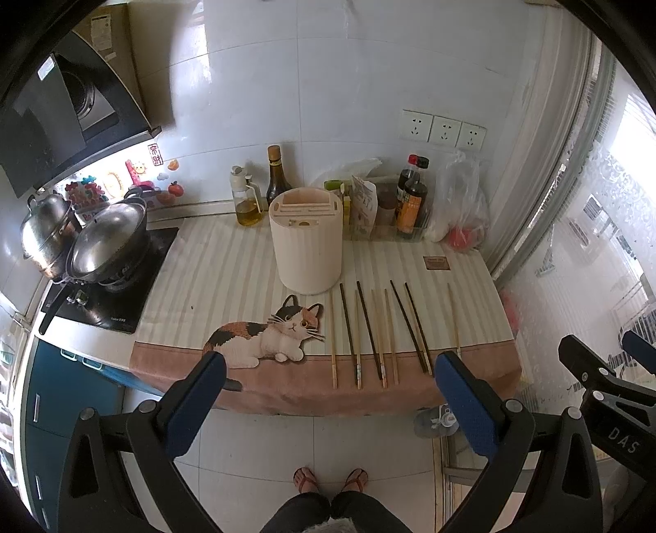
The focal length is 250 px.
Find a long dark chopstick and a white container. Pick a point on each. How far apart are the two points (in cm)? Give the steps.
Long dark chopstick: at (376, 358), depth ≈ 49.6 cm
White container: at (306, 215), depth ≈ 46.2 cm
Offset across the image ≈ 31.7 cm
Depth offset = 49.6 - 46.2 = 3.4 cm
Straight-line distance = √(offset across the image² + depth offset²) = √(31.7² + 3.4²) = 31.9 cm
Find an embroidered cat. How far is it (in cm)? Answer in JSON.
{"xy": [244, 343], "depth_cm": 51.1}
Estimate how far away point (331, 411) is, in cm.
52.4
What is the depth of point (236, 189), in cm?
63.6
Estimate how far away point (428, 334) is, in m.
0.530
